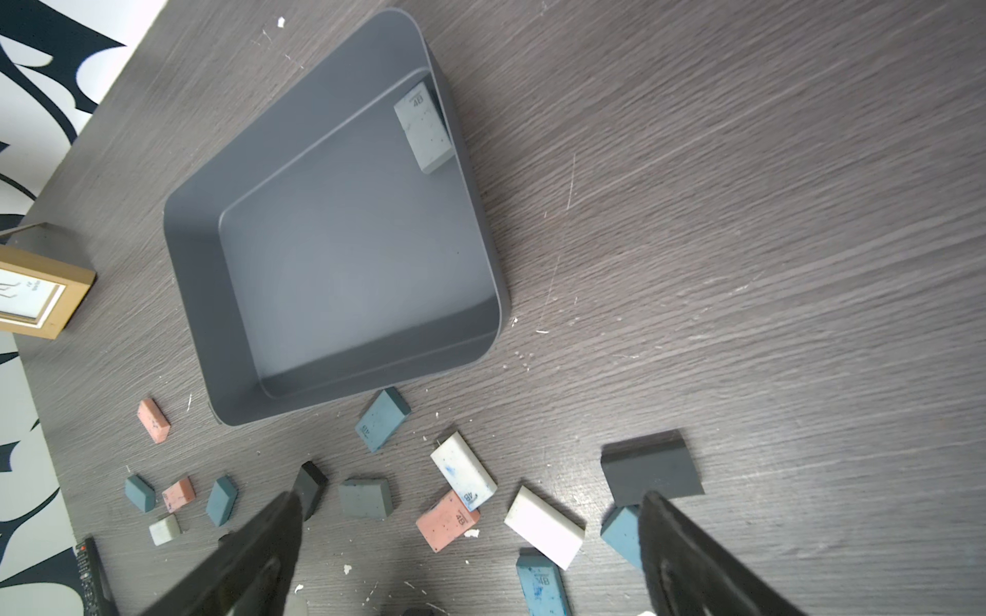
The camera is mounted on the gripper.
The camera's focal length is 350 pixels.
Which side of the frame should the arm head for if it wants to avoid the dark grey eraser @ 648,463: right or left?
left
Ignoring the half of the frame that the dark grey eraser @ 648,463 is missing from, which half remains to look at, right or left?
right
